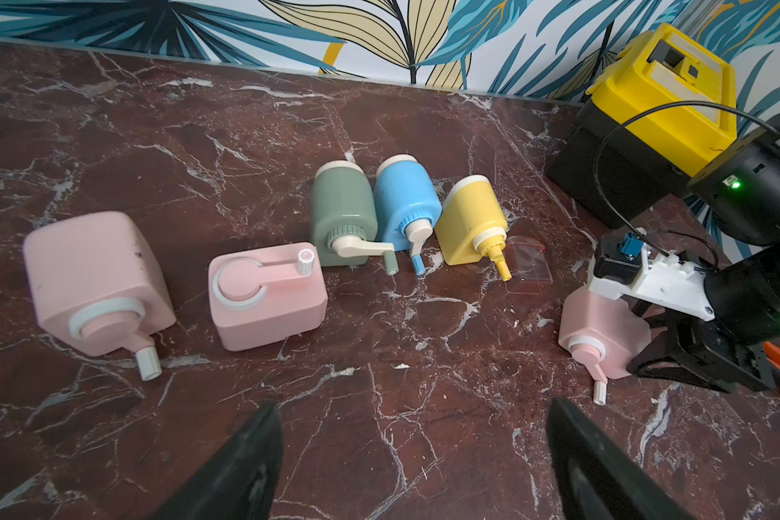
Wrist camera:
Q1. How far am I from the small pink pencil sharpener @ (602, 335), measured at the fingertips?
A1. 311 millimetres

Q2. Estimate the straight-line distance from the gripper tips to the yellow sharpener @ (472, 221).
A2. 249 millimetres

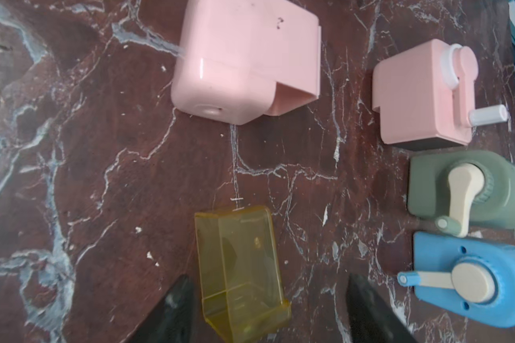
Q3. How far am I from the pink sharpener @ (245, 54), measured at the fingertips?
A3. 99 millimetres

